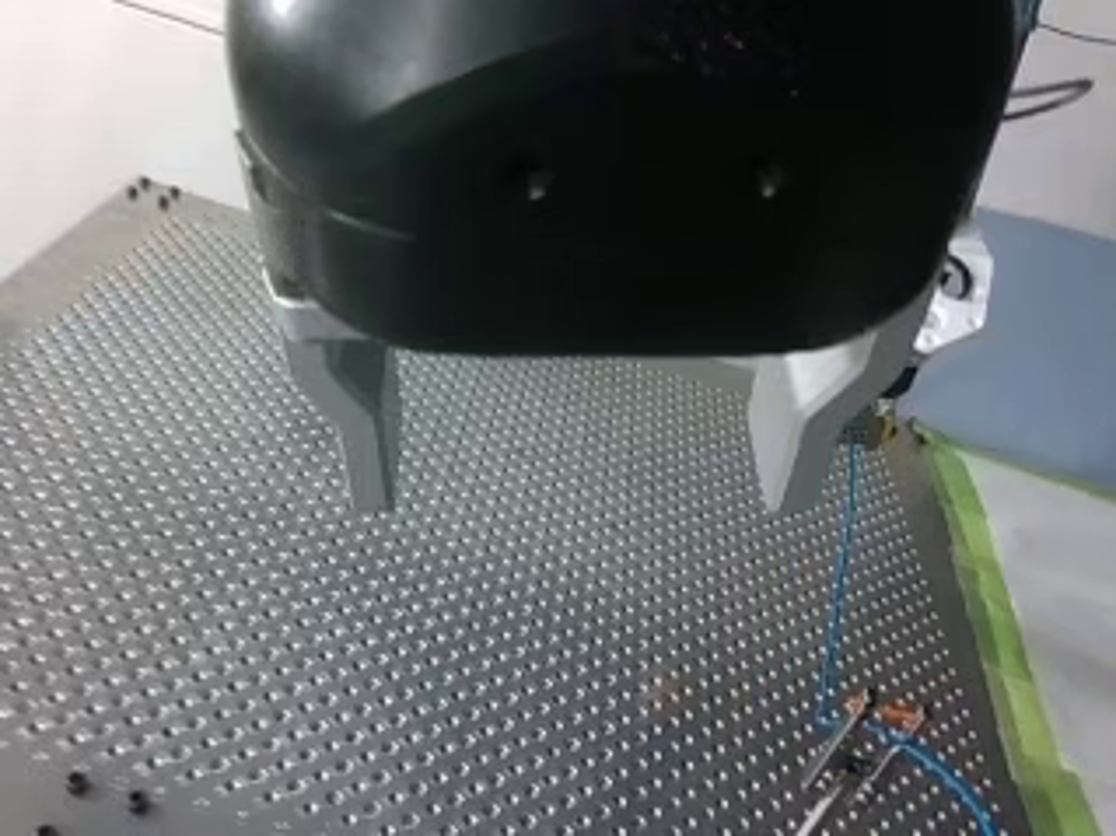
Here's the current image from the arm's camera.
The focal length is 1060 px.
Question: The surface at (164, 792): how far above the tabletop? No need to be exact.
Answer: 0 cm.

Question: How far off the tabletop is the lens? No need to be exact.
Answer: 46 cm.

